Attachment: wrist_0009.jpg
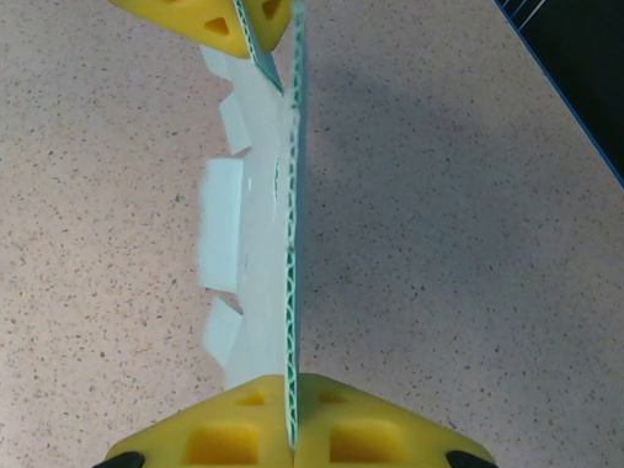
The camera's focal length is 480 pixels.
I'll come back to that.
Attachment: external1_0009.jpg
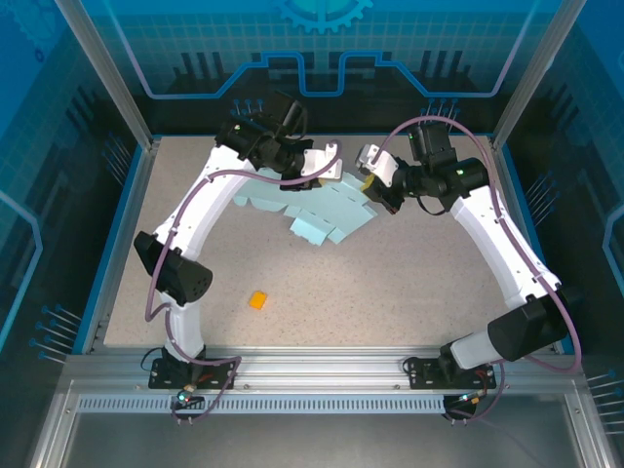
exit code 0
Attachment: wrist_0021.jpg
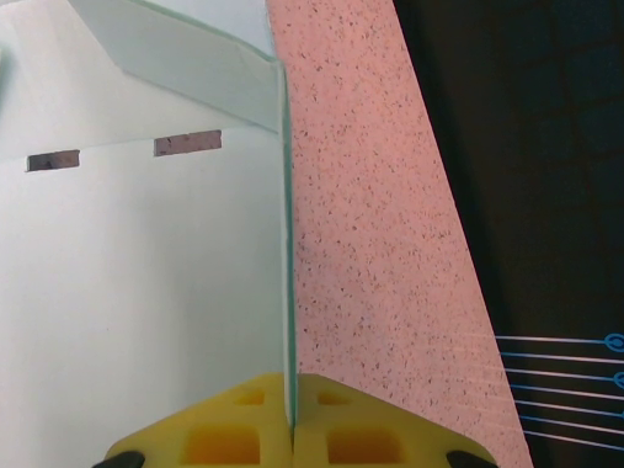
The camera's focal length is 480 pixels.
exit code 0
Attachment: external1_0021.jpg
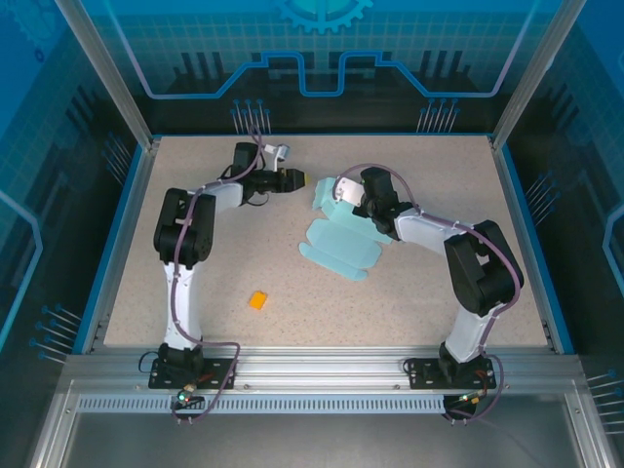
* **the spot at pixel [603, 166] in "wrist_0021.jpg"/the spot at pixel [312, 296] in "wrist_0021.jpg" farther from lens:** spot at pixel [603, 166] in "wrist_0021.jpg"
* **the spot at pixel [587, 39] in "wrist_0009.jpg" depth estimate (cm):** 50
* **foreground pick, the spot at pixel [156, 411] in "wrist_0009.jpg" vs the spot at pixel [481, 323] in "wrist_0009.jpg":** spot at pixel [156, 411] in "wrist_0009.jpg"
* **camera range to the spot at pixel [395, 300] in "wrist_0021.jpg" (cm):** 32
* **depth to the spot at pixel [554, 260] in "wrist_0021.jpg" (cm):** 40
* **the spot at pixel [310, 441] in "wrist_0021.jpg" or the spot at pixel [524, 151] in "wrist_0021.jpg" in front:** spot at pixel [310, 441] in "wrist_0021.jpg"
